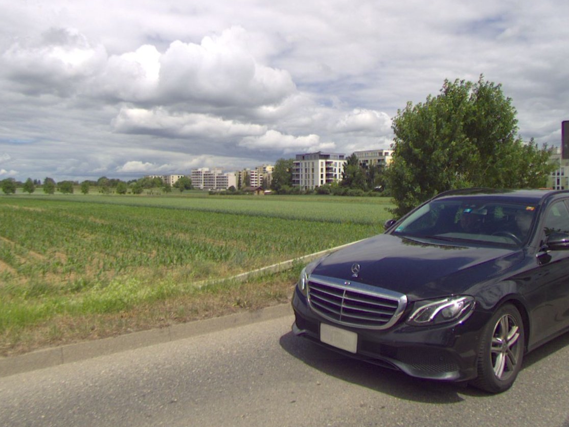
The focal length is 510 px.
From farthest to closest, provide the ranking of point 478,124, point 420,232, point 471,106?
point 478,124
point 471,106
point 420,232

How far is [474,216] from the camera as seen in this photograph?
5833 millimetres

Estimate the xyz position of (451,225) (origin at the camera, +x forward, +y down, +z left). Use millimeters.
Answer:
(6007, 132, -1940)

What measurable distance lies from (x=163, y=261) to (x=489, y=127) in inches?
414

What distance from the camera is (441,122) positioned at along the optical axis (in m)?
10.1

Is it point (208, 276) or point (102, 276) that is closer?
point (102, 276)

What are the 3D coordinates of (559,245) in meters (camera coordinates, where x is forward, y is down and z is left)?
(4.54, 0.26, -2.39)

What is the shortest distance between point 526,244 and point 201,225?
96.5 feet

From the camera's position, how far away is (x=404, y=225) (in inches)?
218

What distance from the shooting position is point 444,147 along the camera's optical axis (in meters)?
10.4

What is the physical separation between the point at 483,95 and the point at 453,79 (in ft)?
2.33

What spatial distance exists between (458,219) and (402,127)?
5865 mm

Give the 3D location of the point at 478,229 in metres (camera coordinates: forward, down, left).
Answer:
(5.75, 0.17, -2.16)

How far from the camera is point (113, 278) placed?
13.1 metres

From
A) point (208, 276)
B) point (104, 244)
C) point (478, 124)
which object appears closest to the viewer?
point (478, 124)

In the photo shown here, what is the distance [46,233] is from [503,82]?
23123 mm

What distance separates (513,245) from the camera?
5.55 metres

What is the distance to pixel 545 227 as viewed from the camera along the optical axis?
4.81 meters

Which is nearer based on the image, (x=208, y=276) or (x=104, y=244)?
(x=208, y=276)

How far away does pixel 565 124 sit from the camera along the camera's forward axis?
56.2ft

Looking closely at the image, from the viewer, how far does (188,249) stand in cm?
1906

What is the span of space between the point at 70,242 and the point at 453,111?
58.7 feet

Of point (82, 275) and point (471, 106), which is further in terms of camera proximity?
point (82, 275)
